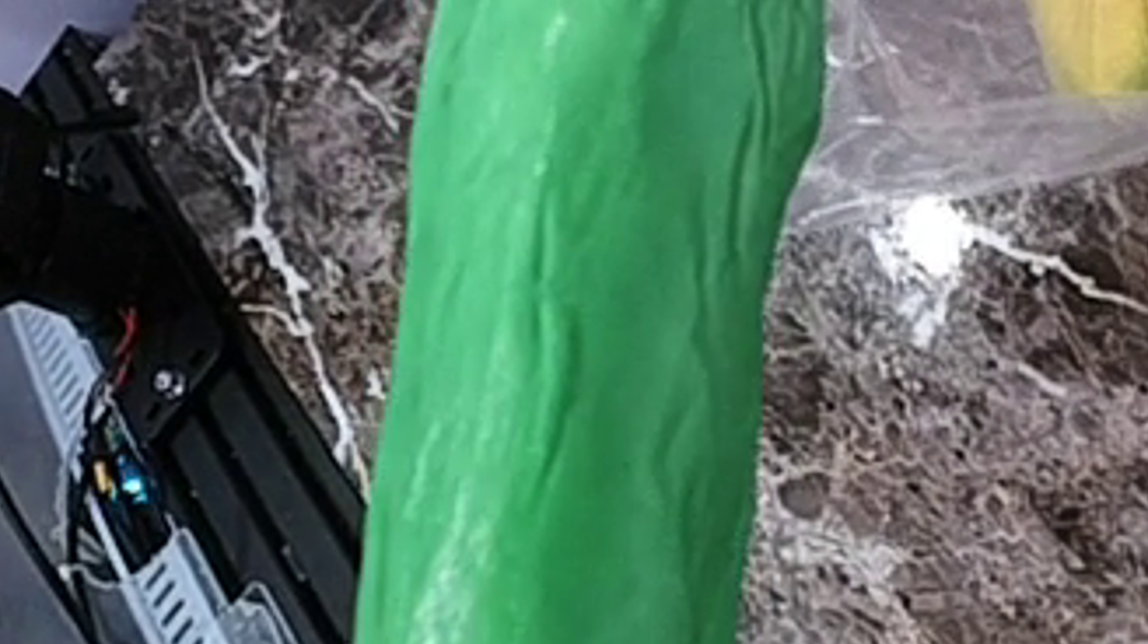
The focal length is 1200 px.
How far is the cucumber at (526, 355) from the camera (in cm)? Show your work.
Physical size ≈ 2.5 cm
Endpoints: (398, 335), (761, 392)
Apparent size = √((761 − 398)² + (392 − 335)²) = 367 px
Distance from the camera = focal length × physical size / apparent size = 1200 × 2.5 / 367 = 8.2 cm
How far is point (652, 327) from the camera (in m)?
0.078
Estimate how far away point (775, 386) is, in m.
0.379
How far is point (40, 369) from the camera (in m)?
0.622
